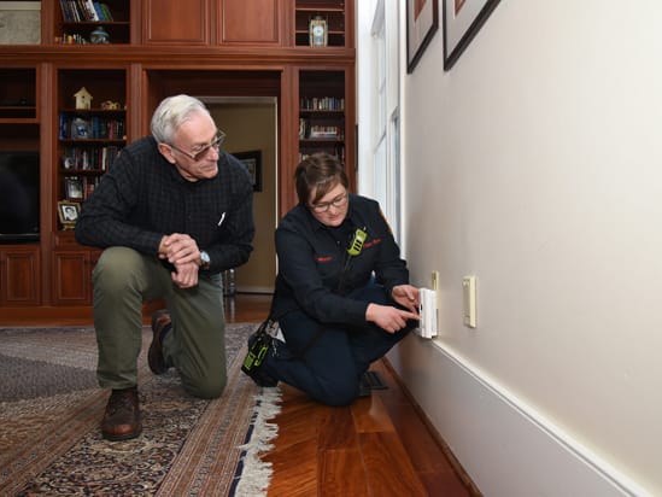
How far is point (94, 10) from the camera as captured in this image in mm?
4757

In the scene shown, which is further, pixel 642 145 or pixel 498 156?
pixel 498 156

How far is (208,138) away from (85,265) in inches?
136

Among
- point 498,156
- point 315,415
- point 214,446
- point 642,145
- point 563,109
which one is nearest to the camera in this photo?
point 642,145

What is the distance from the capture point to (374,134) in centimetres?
358

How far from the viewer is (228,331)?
3441mm

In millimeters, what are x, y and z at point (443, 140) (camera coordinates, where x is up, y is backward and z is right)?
(273, -1389, 283)

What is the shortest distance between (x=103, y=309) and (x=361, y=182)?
2562 millimetres

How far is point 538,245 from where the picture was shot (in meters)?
0.84

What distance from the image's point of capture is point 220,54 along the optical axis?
471 centimetres

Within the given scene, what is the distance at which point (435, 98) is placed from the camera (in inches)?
58.0

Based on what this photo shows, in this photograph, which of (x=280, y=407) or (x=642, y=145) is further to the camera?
(x=280, y=407)

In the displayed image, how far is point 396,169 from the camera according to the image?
239 cm

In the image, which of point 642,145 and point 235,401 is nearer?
point 642,145

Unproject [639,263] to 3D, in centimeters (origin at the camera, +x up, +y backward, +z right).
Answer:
(-2, -58, 33)

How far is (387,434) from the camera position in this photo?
144cm

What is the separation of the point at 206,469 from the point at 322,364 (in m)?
0.58

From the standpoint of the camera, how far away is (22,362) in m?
2.55

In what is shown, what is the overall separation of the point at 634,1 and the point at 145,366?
2234mm

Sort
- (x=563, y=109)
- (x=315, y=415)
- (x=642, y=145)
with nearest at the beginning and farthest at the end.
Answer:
(x=642, y=145) → (x=563, y=109) → (x=315, y=415)

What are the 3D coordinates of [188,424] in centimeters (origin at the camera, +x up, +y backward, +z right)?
(-49, -153, -39)

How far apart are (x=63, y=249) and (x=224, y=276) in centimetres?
212

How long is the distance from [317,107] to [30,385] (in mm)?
3629
